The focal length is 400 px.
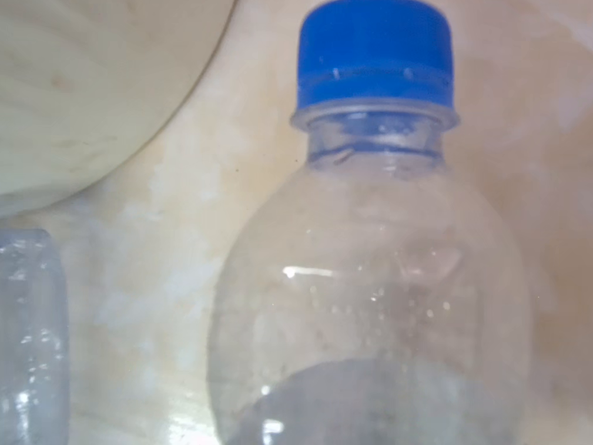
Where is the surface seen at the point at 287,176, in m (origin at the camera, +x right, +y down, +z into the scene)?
(-0.002, -0.015, 0.143)

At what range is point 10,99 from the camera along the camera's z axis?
0.106 m

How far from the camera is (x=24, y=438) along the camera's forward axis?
13.3 cm

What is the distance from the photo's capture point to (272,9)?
145 millimetres

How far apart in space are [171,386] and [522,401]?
0.121 metres

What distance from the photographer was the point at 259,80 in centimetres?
14.6

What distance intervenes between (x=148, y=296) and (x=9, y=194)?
51mm

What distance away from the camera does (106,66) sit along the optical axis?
117 mm

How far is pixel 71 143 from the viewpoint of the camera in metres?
0.132

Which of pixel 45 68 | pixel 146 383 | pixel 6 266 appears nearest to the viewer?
pixel 45 68

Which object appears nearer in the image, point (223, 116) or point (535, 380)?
point (535, 380)

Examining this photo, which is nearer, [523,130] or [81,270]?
[523,130]

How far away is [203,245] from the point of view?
5.98 inches

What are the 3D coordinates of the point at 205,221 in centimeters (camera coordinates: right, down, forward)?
(-3.1, -0.1, 15.2)

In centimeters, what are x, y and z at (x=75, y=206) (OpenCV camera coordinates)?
(-8.0, -0.6, 16.7)

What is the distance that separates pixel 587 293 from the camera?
0.113 m

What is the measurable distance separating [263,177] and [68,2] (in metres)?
0.068

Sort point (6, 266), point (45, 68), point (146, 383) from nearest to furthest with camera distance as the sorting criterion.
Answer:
point (45, 68) < point (6, 266) < point (146, 383)

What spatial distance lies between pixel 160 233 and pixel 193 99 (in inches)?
1.86

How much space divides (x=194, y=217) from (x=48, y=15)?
0.071 meters

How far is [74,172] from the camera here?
0.486 ft

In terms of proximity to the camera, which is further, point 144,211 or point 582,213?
point 144,211

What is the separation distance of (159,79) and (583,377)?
0.535 feet
